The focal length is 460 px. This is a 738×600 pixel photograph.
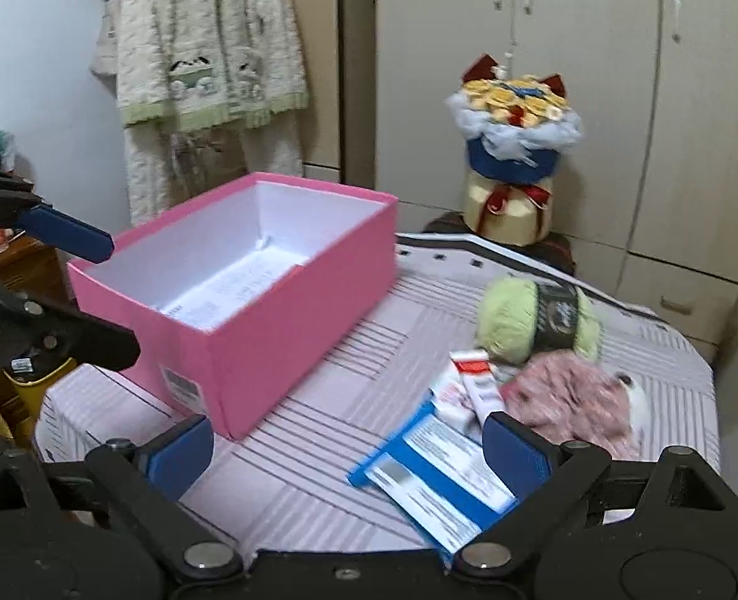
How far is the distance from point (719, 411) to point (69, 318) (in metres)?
1.279

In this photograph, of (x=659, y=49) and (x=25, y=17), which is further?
(x=25, y=17)

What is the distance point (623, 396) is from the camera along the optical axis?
278 mm

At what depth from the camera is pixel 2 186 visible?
0.614 ft

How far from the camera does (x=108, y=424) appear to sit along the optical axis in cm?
35.5

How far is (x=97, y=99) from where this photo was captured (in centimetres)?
139.2

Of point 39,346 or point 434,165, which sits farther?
point 434,165

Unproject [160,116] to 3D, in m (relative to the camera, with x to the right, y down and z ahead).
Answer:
(-0.502, -0.452, 1.000)

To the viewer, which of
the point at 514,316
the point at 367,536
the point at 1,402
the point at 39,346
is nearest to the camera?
the point at 39,346

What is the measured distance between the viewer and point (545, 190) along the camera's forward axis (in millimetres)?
947

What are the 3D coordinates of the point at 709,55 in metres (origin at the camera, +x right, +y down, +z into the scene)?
(0.781, -0.560, 0.746)

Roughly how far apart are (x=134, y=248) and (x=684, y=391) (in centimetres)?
60.1

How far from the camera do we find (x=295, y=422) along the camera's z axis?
0.377 m

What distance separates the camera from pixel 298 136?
1.454 meters

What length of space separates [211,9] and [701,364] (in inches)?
50.11

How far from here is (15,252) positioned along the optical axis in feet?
3.302

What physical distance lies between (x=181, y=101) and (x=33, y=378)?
0.815m

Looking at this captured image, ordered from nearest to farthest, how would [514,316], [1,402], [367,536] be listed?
1. [367,536]
2. [514,316]
3. [1,402]

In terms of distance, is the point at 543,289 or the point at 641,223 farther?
the point at 641,223

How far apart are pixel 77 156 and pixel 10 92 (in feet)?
1.236

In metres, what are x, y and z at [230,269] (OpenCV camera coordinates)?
(-0.177, -0.040, 0.583)

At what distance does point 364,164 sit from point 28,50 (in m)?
1.226

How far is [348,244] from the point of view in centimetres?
42.9
